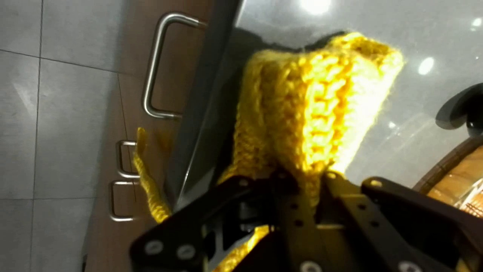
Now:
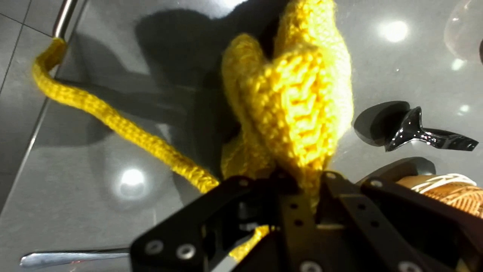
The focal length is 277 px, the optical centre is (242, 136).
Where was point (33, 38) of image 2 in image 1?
[53, 68]
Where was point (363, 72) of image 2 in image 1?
[445, 70]
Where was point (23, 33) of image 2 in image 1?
[42, 66]
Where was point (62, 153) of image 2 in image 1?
hidden
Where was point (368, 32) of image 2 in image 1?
[452, 34]
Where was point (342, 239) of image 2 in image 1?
on the gripper
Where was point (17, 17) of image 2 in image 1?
[33, 52]
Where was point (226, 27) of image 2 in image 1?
hidden
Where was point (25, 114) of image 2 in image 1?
[64, 141]
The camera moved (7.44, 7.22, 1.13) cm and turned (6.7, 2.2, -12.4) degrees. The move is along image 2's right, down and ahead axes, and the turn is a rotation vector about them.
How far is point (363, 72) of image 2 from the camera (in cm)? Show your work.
Same point in image 1: (445, 70)
Lens distortion: small
With the camera's turn undone = (445, 70) rotated by (-6.7, -2.2, 12.4) degrees = (433, 146)
Shift in y = 146 − 72 = 74 px
Pixels from centre = 146 − 136 = 10 px
Depth = (focal length × move down − pixels from centre × move ahead) / shift = (277 × 7.22 − 10 × 1.13) / 74 = (1999.94 − 11.3) / 74 = 1988.64 / 74 = 26.9 cm
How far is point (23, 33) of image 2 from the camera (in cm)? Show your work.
Same point in image 1: (42, 66)
Lens distortion: small
With the camera's turn undone = (42, 66) rotated by (-6.7, -2.2, 12.4) degrees = (48, 56)
Shift in x = 48 − 23 = 25 px
Pixels from centre = 48 − 242 = -194 px
Depth = (focal length × move right − pixels from centre × move ahead) / shift = (277 × 7.44 − (-194) × 1.13) / 25 = (2060.88 − (-219.22)) / 25 = 2280.1 / 25 = 91.2 cm
